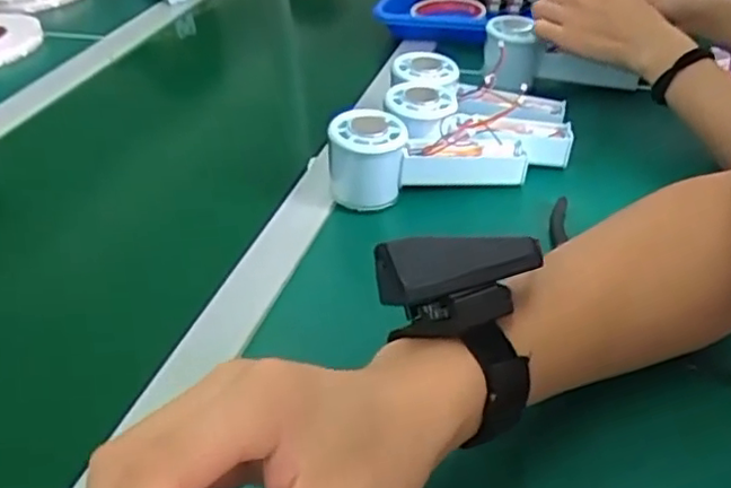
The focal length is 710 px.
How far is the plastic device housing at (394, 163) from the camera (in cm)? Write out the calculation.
Opposite edges: (327, 160), (526, 160)
Actual size ≈ 15.5 cm
Apparent size = 526 − 327 = 199 px
Depth = focal length × actual size / apparent size = 710 × 15.5 / 199 = 55.3 cm
